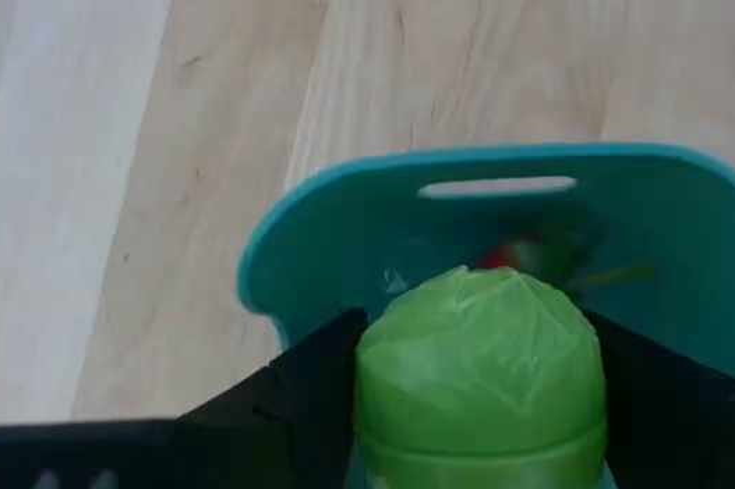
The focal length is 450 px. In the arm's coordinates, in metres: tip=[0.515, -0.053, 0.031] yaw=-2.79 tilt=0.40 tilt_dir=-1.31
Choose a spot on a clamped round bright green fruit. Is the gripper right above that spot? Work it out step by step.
Clamped round bright green fruit: pixel (479, 365)
Where the gripper would land: (476, 333)
Error right in the image ≈ -0.004 m
Error up in the image ≈ -0.001 m
Image right, in the arm's axes = (cos(yaw), sin(yaw)) = (cos(-2.79), sin(-2.79)) = (-0.939, -0.344)
Image up, in the arm's axes = (-sin(yaw), cos(yaw)) = (0.344, -0.939)
Move = error right × image right + error up × image up = -0.004 × (-0.939, -0.344) + (-0.001) × (0.344, -0.939) = (0.003, 0.002) m
Target = tip + move = (0.515, -0.053) + (0.003, 0.002) = (0.518, -0.051) m
Distance to move = √(0.003² + 0.002²) = 0.004 m
Lined up (within 0.02 m)? 0.004 < 0.02, so yes
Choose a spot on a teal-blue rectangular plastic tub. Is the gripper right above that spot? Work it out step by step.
Teal-blue rectangular plastic tub: pixel (334, 222)
Where the gripper would land: (476, 333)
Error right in the image ≈ -0.033 m
Error up in the image ≈ 0.026 m
Image right, in the arm's axes = (cos(yaw), sin(yaw)) = (cos(-2.79), sin(-2.79)) = (-0.939, -0.344)
Image up, in the arm's axes = (-sin(yaw), cos(yaw)) = (0.344, -0.939)
Move = error right × image right + error up × image up = -0.033 × (-0.939, -0.344) + 0.026 × (0.344, -0.939) = (0.040, -0.013) m
Target = tip + move = (0.515, -0.053) + (0.040, -0.013) = (0.555, -0.066) m
Distance to move = √(0.040² + (-0.013)²) = 0.042 m
Lined up (within 0.02 m)? 0.042 ≥ 0.02, so no
